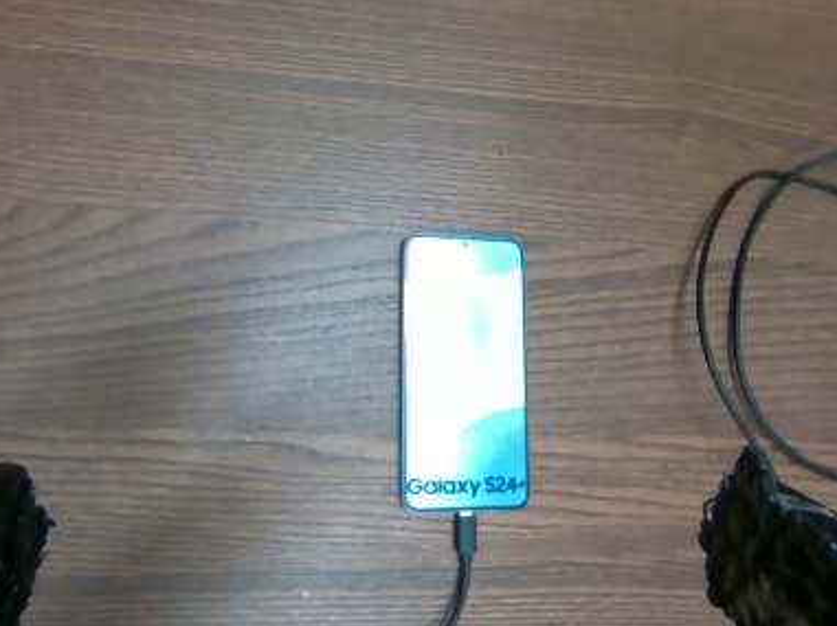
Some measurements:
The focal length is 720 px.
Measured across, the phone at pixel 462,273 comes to 2.9 inches.
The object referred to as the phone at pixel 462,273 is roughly 6.1 inches long.
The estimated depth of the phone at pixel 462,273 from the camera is 16.7 inches.
